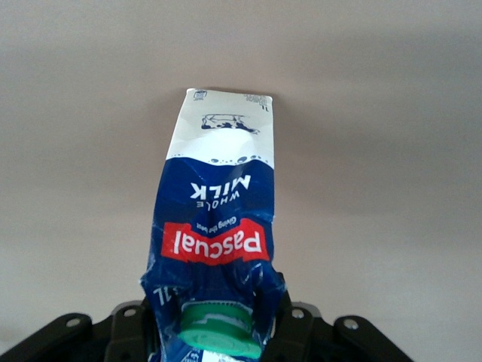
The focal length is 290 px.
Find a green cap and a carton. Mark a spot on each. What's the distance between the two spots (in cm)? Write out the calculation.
Green cap: at (219, 324), depth ~ 11.6 cm
Carton: at (219, 211), depth ~ 14.8 cm
Gap in the image plane ~ 4.2 cm
Depth gap = 14.8 - 11.6 = 3.2 cm
Straight-line distance = sqrt(gap in the image plane**2 + depth gap**2) = sqrt(4.2**2 + 3.2**2) = 5.3 cm
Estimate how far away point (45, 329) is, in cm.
10.4
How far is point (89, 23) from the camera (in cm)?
24.5
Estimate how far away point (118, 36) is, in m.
0.249
